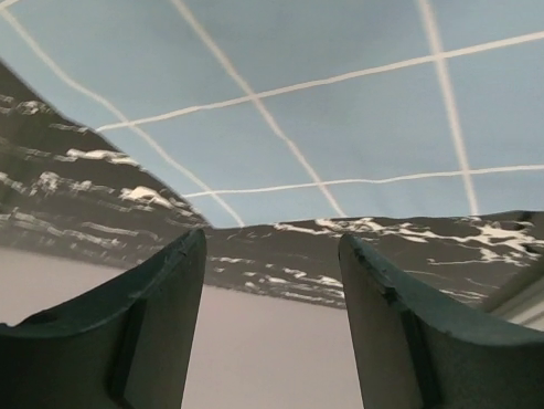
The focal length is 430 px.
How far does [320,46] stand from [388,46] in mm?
26

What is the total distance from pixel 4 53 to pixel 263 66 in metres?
0.13

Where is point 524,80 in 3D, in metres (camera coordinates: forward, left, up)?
(0.159, -0.096, 0.047)

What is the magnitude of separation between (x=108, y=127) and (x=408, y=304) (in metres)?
0.22

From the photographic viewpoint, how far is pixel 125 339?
74mm

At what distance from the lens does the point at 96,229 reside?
0.43 meters

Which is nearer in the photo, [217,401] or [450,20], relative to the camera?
[450,20]

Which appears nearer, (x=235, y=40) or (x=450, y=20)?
(x=450, y=20)

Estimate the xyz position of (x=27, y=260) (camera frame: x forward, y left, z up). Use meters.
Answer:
(0.640, 0.363, -0.082)

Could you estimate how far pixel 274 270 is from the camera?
437mm

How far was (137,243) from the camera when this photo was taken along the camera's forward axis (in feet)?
1.47

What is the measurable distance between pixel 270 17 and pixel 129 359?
129 mm

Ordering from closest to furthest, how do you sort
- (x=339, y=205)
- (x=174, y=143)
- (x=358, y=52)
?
(x=358, y=52) < (x=174, y=143) < (x=339, y=205)

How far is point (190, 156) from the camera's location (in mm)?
264

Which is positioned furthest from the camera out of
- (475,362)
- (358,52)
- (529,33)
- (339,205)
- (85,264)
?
(85,264)

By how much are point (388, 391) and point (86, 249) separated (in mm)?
485

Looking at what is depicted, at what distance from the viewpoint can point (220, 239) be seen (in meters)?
0.39

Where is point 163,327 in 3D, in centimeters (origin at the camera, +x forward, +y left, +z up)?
(9.7, 2.4, -2.7)

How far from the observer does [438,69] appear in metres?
0.16

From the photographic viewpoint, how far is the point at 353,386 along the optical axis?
53.4cm

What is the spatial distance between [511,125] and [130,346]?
0.579 feet

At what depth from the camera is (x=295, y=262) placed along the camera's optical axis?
0.40 meters
